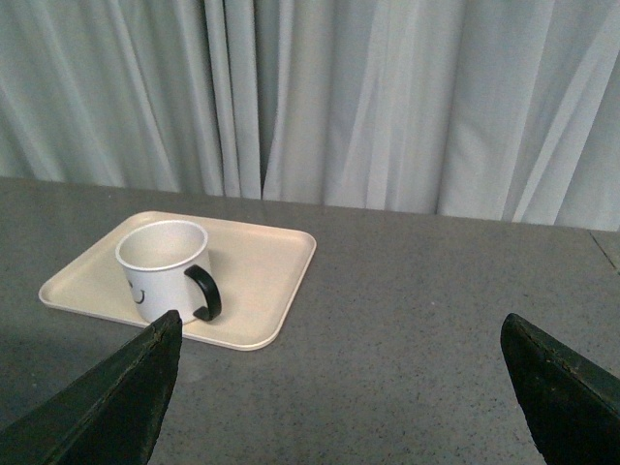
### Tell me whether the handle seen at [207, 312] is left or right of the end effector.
Should be left.

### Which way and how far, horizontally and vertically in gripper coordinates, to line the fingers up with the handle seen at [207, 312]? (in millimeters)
It's 120 mm left and 210 mm down.

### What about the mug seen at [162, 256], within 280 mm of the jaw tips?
No.

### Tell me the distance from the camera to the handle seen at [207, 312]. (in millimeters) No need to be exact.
418 mm, roughly.

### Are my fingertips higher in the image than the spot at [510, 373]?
Yes.

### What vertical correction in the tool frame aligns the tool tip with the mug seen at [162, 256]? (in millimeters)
Shift 181 mm down.

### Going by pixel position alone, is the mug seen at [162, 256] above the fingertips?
Yes.

